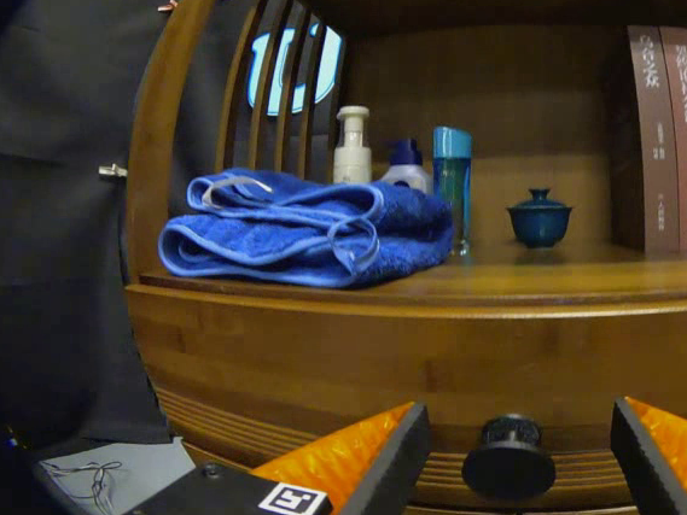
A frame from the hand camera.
**Ranking the white pump bottle at 351,147 and the folded blue towel at 304,226 by distance from the camera, which comes out farther?**
the white pump bottle

**Tell me how far into the scene the spot at 395,154 sits, measured from the camera.**
about 0.425 m

**Which is further into the scene, the spot at 186,291 or the teal tumbler at 453,170?**
the teal tumbler at 453,170

**Which is the far one, the spot at 673,311 or the spot at 210,150?**
the spot at 210,150

